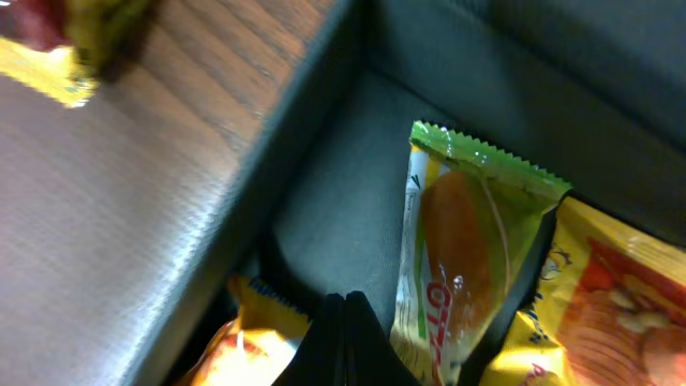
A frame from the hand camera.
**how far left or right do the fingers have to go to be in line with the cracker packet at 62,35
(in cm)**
8.6 to the left

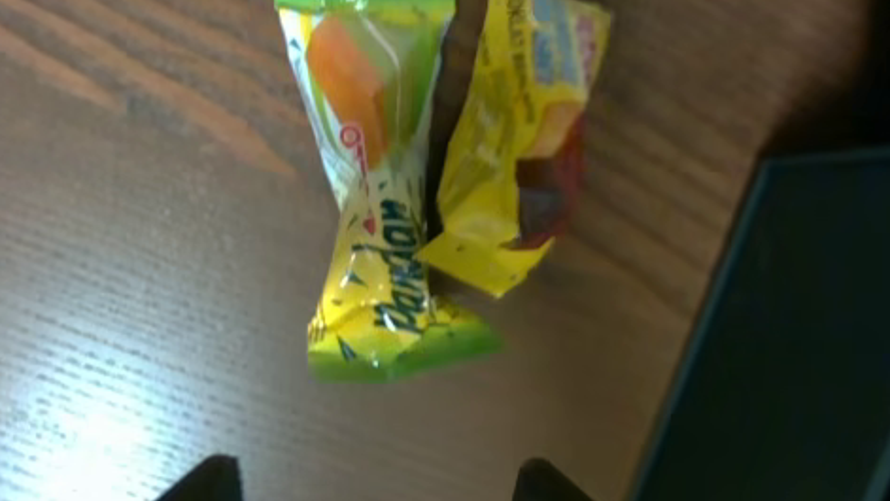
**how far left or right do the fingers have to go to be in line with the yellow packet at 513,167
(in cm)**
4.2 to the right

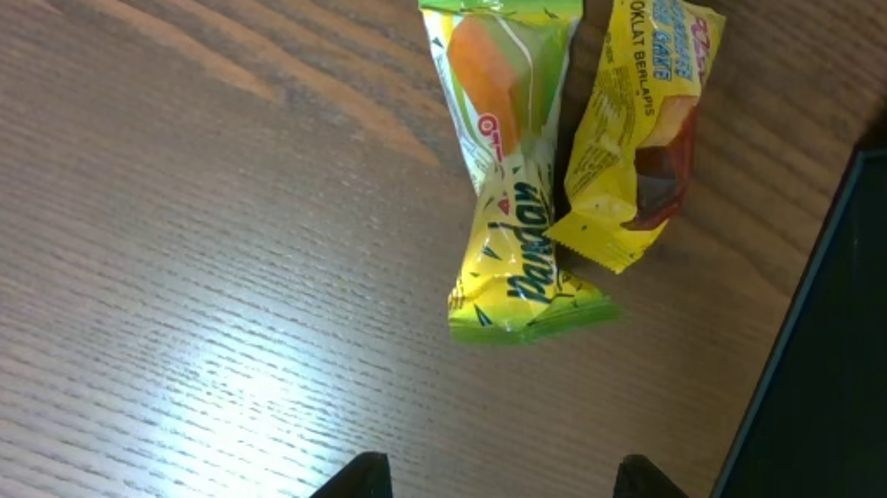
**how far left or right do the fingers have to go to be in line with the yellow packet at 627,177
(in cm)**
4.2 to the right

